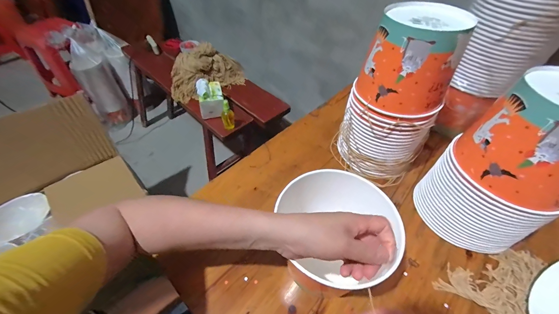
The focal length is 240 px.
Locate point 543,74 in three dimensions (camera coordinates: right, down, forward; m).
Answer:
(0.351, -0.109, 0.314)

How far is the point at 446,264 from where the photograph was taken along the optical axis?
0.408m

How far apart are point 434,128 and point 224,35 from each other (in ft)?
4.341

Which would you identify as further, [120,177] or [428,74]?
[120,177]

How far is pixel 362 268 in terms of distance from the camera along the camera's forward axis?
0.265 metres

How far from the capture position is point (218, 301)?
1.208 feet

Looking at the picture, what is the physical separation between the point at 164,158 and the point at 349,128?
1608 millimetres

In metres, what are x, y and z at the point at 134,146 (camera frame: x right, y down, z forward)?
(-0.978, -0.069, 1.589)

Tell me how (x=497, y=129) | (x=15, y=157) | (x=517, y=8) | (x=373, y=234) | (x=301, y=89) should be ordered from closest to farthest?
(x=373, y=234), (x=497, y=129), (x=517, y=8), (x=15, y=157), (x=301, y=89)

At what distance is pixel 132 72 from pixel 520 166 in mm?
1605

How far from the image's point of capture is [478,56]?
477 millimetres

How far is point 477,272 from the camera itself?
0.399 m

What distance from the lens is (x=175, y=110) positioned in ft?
5.585

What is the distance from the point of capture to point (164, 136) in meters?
1.695

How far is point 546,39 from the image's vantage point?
0.419 m

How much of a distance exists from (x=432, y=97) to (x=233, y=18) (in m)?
1.334

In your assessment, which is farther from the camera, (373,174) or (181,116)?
(181,116)

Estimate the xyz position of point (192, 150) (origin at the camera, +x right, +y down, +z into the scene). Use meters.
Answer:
(-0.688, -0.051, 1.870)

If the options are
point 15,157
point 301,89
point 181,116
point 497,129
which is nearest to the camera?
point 497,129

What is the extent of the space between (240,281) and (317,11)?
1074 millimetres

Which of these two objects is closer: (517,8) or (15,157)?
(517,8)

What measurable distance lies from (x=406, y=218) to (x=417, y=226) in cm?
2.3

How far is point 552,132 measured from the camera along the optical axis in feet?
0.878
